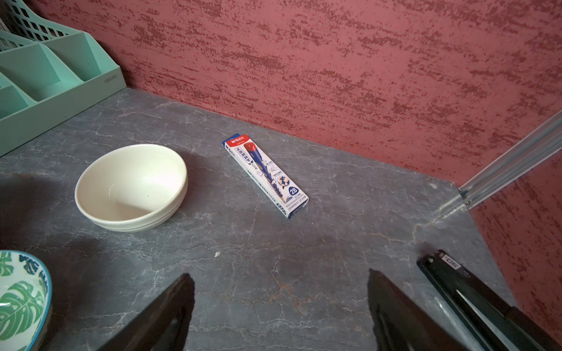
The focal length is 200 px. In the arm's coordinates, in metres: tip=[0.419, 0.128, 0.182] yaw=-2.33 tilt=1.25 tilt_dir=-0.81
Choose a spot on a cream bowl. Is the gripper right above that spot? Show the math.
Cream bowl: at (131, 188)
Spot straight below the gripper: (254, 337)
Offset right in the image ≈ -0.190 m
Offset up in the image ≈ 0.149 m
Image right, in the arm's axes = (cos(yaw), sin(yaw)) = (cos(-2.33), sin(-2.33)) = (-0.688, -0.725)
Image up, in the arm's axes = (-sin(yaw), cos(yaw)) = (0.725, -0.688)
Move = offset right * image right + offset up * image up = -0.190 * (-0.688, -0.725) + 0.149 * (0.725, -0.688) = (0.239, 0.035) m
Goal = tip + move = (0.419, 0.128) + (0.239, 0.035) = (0.658, 0.163) m
Distance to move = sqrt(0.239^2 + 0.035^2) = 0.242 m
Lined up (within 0.02 m)? 0.242 >= 0.02, so no
